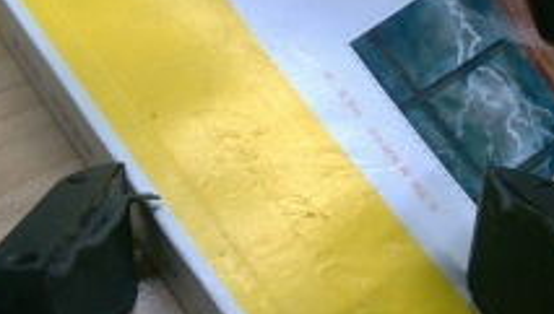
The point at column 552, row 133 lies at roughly 0.122 meters from the camera.
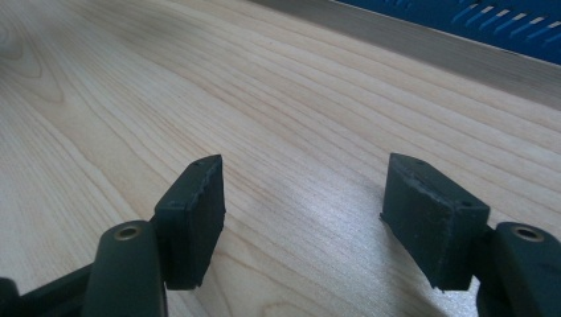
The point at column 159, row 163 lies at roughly 0.136 meters from the camera.
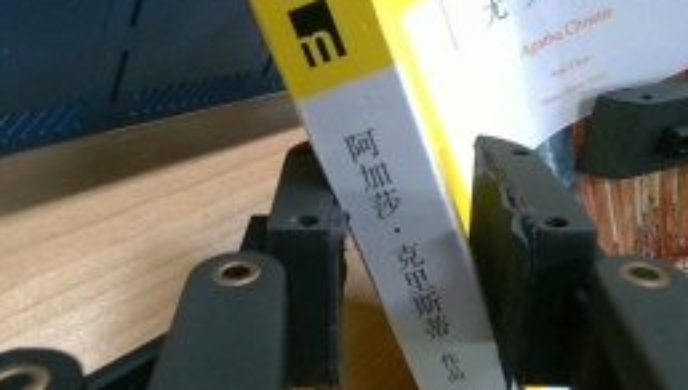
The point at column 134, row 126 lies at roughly 0.246 meters from the camera.
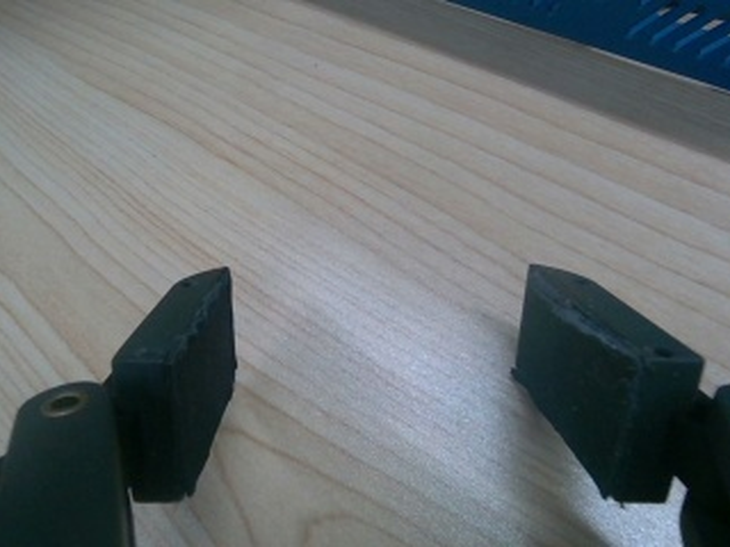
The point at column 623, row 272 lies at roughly 0.119 meters from the camera.
